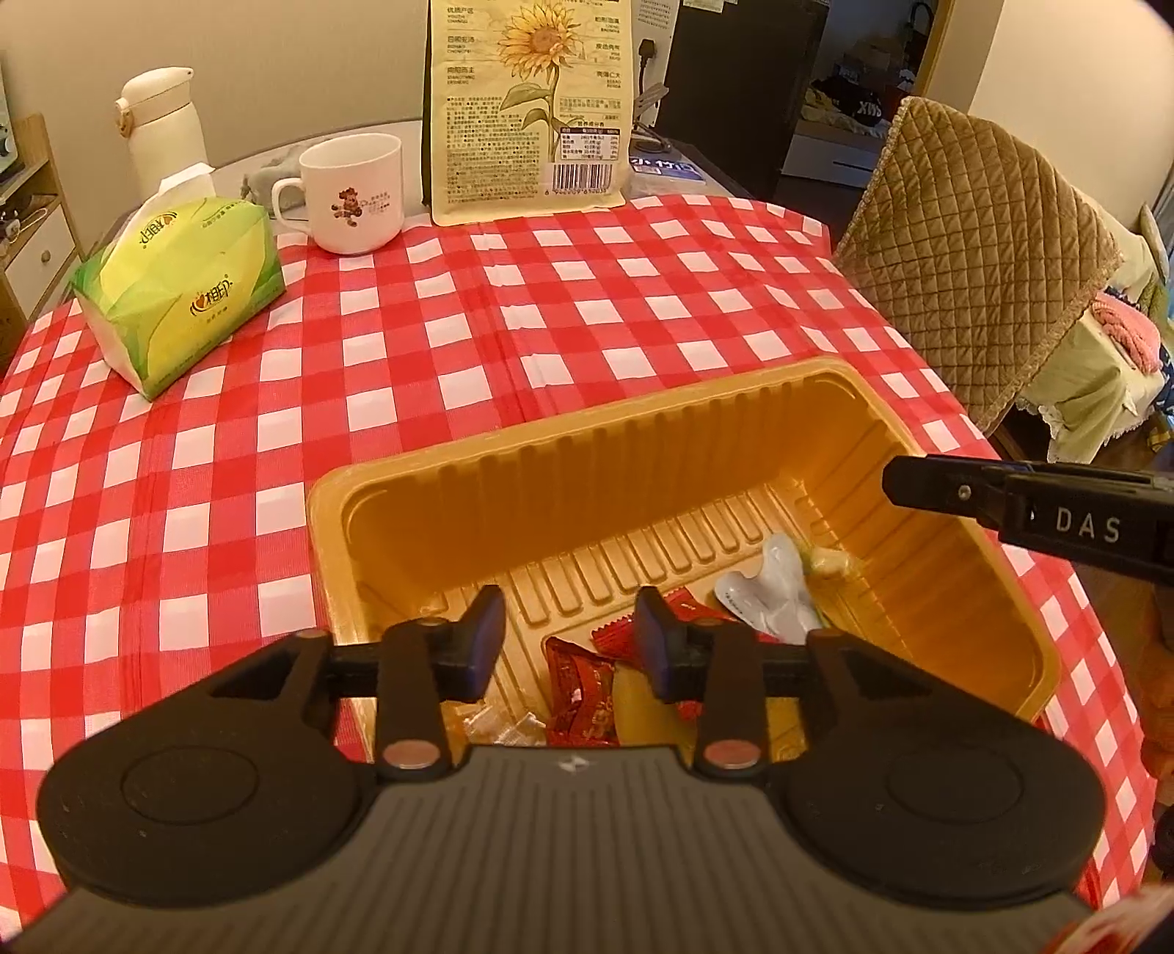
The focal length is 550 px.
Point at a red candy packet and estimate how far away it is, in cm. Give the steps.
Location: (584, 698)
Endpoints: (550, 693), (612, 690)
Span in pixels = sqrt((612 - 550)^2 + (693 - 690)^2) = 62 px
Actual span ≈ 2.4 cm
Depth = focal length * actual span / span in pixels = 550 * 2.4 / 62 = 21.3 cm
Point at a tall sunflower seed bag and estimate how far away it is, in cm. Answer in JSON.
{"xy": [529, 111], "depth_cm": 40.9}
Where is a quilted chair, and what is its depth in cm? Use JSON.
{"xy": [976, 250], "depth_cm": 60.8}
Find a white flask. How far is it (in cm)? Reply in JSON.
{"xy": [166, 122], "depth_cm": 27.3}
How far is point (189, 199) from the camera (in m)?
0.268
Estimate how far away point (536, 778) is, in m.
0.056
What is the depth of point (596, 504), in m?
0.245
